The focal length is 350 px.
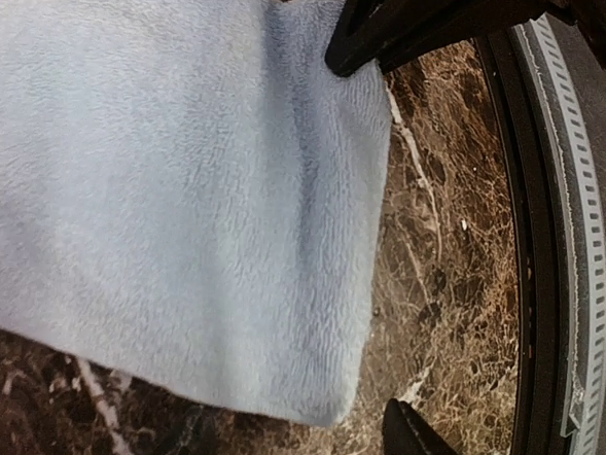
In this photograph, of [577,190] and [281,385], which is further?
[577,190]

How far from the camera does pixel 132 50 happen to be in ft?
0.40

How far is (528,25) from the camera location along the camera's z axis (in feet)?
0.73

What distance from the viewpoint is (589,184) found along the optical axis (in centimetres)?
21.4

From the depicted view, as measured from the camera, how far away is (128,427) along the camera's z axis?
0.11 m

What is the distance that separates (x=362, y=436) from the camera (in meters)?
0.14

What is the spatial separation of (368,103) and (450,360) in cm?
12.6

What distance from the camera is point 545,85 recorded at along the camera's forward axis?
21.3 centimetres

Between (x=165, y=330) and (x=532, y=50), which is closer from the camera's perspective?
(x=165, y=330)

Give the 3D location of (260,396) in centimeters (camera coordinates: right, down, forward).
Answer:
(-1.5, 6.2, 11.8)

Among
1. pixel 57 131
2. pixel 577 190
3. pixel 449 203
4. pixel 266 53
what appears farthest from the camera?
pixel 577 190

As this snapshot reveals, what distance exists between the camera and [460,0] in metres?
0.09

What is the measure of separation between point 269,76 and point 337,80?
0.096 feet

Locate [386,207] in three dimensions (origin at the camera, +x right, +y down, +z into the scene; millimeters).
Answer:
(38, -9, 157)

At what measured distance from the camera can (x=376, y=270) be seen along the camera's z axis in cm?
15.1

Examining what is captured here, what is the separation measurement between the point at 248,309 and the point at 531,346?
0.17 metres

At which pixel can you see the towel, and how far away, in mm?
[178,193], 122 mm

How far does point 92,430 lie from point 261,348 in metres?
0.08
